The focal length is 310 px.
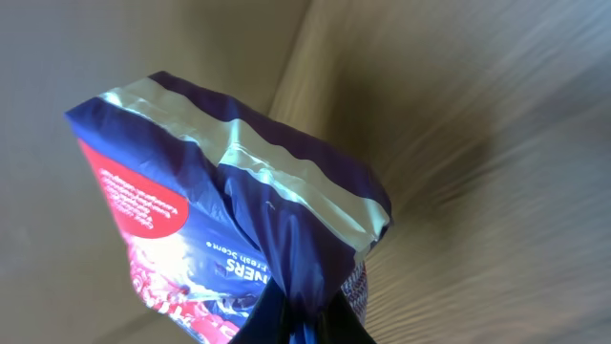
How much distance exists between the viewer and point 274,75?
0.906ft

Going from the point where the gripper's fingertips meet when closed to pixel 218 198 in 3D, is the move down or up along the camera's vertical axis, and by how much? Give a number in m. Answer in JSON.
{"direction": "up", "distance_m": 0.026}

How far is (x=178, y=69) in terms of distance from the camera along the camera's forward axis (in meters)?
0.220

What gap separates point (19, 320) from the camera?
33.1 cm

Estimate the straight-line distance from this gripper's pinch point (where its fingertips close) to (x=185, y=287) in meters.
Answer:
0.049

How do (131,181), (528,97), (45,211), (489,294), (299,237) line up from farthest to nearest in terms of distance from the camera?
(45,211) > (489,294) > (528,97) > (131,181) > (299,237)

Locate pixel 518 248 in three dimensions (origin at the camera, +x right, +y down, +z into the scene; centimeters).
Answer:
(12.3, 4.4, 17.4)

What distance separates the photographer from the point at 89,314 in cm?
41.4

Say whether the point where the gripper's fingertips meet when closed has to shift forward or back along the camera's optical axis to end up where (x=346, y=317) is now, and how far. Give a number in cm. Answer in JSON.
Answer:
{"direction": "back", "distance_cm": 3.2}

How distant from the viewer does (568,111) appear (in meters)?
0.139

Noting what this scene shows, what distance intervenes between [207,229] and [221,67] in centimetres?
17.6

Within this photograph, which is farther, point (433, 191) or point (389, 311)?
point (389, 311)

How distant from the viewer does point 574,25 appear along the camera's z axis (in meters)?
0.129

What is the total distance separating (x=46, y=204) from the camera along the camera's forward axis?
235mm

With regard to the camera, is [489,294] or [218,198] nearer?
[218,198]

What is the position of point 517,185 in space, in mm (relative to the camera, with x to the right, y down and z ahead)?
(115, 8, 164)

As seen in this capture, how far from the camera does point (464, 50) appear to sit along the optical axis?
0.532ft

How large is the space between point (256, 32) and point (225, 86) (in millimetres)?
50

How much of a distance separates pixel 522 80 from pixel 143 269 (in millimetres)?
191

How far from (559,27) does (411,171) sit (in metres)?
0.106

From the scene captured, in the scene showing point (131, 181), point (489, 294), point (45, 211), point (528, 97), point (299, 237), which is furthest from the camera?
point (45, 211)

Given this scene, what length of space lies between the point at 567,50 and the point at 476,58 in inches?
1.43

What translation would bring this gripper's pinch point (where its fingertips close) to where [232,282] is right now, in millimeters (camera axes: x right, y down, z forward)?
(-23, 3, 9)

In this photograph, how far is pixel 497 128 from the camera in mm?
162

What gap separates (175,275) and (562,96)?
0.183 m

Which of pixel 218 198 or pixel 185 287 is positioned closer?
pixel 218 198

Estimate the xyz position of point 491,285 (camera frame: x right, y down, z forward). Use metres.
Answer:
(0.119, 0.072, 0.194)
